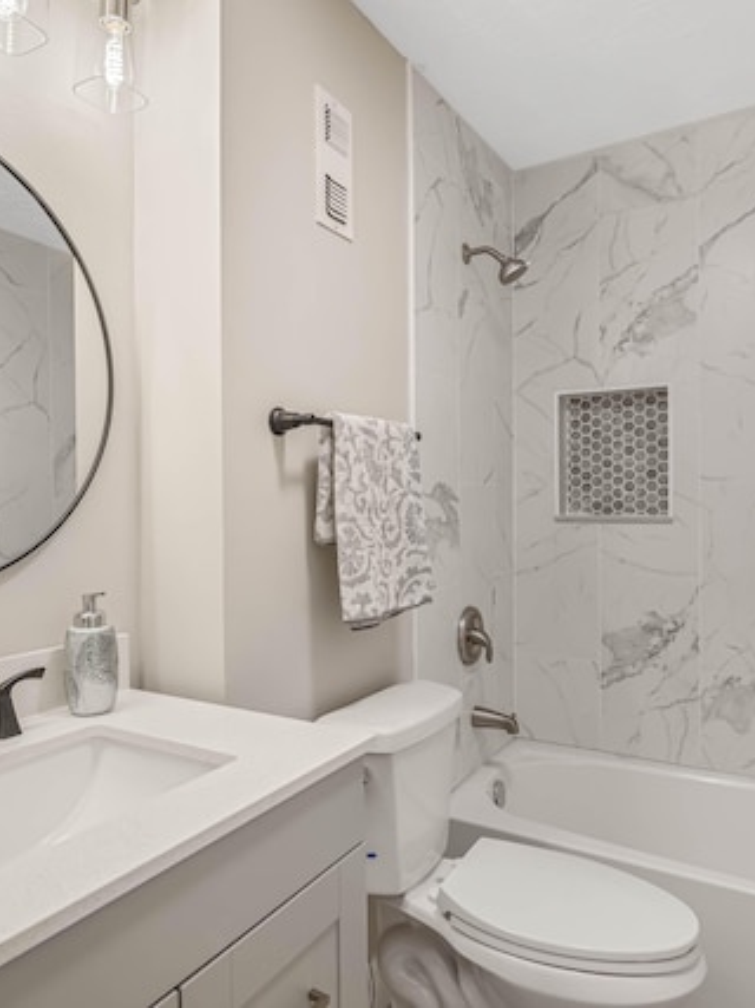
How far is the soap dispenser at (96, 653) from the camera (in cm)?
126.8
